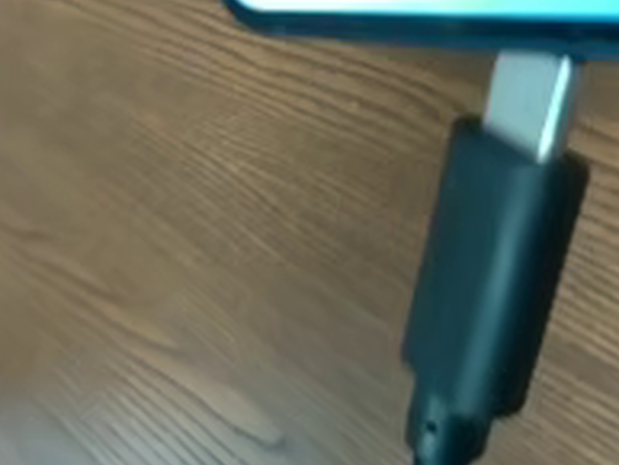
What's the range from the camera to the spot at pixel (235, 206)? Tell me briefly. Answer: About 49.3 centimetres from the camera.
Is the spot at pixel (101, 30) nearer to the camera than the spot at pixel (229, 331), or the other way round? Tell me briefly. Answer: Should be the spot at pixel (229, 331).
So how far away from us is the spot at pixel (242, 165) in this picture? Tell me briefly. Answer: Its depth is about 49.3 centimetres.
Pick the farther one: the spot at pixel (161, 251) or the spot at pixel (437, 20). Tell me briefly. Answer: It's the spot at pixel (161, 251).
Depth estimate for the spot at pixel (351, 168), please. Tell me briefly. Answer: It's roughly 43.3 centimetres from the lens.
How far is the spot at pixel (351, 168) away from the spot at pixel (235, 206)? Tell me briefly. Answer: About 8.0 centimetres, straight-line.
